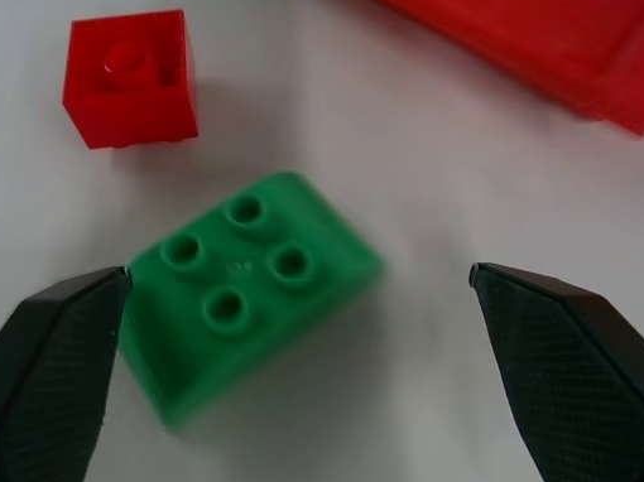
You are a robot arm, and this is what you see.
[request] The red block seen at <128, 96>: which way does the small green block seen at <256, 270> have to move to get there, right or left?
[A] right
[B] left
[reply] B
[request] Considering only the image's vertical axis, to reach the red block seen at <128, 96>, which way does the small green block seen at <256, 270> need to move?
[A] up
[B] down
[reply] A
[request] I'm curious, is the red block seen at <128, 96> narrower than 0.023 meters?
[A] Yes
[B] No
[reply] B
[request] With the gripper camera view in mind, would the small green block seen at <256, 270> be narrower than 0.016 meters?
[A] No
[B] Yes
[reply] A
